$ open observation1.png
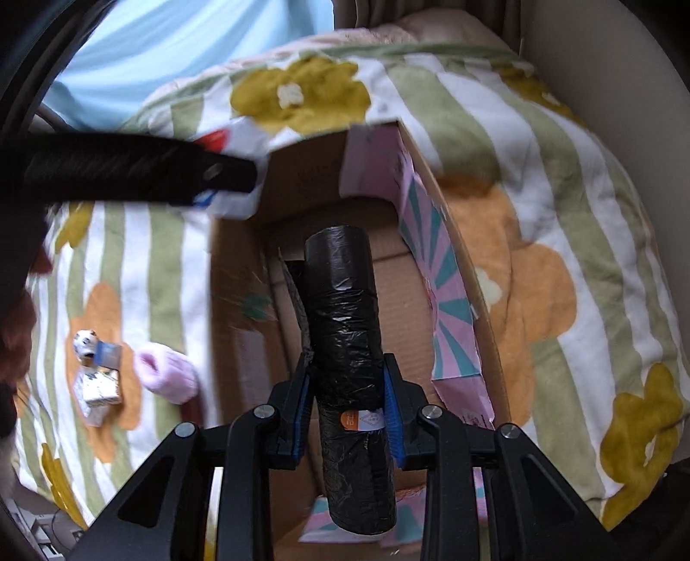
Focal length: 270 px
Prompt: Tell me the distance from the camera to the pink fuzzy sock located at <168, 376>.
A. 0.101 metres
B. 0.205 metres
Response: B.

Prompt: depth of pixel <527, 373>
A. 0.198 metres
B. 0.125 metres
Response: A.

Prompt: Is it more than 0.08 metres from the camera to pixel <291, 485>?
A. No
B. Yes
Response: B.

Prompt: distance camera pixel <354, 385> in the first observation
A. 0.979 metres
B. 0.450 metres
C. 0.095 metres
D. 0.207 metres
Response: C.

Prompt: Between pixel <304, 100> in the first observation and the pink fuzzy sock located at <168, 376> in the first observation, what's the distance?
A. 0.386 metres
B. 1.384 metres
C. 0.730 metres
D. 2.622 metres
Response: A.

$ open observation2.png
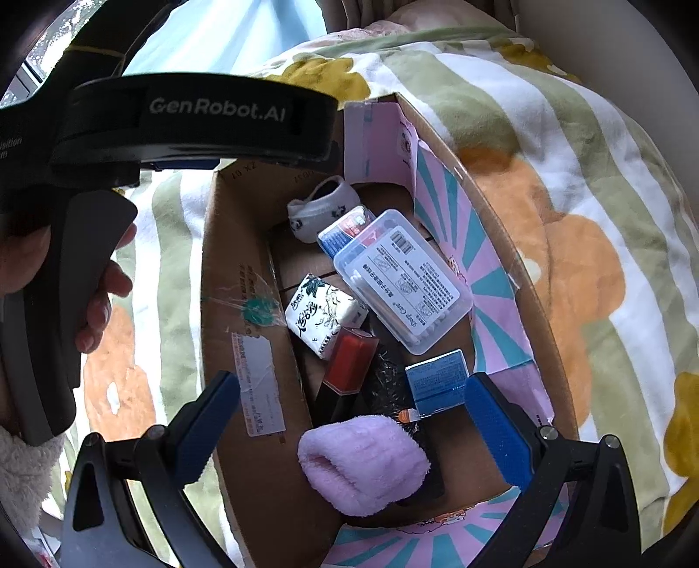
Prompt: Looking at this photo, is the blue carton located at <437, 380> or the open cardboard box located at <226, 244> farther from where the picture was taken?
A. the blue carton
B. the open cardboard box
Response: B.

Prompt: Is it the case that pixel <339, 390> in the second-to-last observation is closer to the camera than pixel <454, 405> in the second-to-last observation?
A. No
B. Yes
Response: B.

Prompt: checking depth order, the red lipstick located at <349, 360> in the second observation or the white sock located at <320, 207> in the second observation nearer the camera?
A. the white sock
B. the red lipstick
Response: B.

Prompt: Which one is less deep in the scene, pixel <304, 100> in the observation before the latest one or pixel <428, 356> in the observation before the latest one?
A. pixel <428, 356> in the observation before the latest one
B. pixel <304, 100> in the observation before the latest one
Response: A.

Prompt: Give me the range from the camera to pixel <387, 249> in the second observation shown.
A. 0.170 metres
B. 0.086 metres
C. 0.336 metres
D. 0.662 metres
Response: A.

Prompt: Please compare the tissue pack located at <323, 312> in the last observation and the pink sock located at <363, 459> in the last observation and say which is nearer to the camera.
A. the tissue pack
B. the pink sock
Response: B.

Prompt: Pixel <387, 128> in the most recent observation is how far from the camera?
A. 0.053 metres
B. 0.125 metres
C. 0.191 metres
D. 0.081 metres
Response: C.

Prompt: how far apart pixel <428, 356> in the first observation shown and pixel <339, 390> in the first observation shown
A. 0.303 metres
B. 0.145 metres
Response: B.

